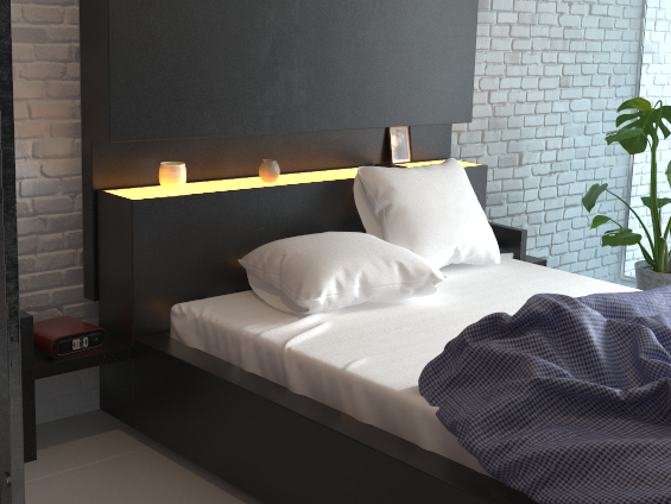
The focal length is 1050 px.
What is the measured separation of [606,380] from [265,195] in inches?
58.6

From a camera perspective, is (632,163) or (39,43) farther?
(632,163)

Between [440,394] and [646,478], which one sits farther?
[440,394]

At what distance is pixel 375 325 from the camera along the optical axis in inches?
125

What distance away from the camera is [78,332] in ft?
10.7

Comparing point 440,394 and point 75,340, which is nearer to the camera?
point 440,394

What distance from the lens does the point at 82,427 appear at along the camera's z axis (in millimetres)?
3507

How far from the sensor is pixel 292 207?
368 cm

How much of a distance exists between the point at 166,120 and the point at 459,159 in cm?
164

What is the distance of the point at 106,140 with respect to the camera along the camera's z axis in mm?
3306

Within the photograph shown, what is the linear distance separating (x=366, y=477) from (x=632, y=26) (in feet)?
11.7

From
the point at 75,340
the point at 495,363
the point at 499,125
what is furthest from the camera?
the point at 499,125

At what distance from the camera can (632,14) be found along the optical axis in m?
5.32

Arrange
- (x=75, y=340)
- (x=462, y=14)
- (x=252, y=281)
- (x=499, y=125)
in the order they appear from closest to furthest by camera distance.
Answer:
(x=75, y=340) → (x=252, y=281) → (x=462, y=14) → (x=499, y=125)

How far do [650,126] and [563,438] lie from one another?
293cm

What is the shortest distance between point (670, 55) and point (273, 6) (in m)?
2.58

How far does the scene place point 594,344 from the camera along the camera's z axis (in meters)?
2.53

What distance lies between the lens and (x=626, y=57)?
5.36 metres

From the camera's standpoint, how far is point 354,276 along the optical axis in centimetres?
328

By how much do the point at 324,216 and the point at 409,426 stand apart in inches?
52.5

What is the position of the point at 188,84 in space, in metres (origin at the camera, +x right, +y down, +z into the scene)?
(-0.48, -0.54, 3.44)

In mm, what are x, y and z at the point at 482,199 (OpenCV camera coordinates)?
(614, -220, 4338)

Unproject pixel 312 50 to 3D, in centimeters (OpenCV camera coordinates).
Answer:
(-8, -72, 374)
